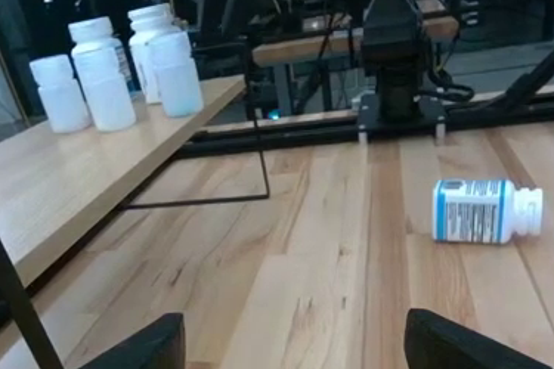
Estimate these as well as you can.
The bottle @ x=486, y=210 is placed, relative to the cap @ x=89, y=30, to the right in this shot.
Considering only the image's vertical axis, the way the bottle lies from the cap @ x=89, y=30 is down.
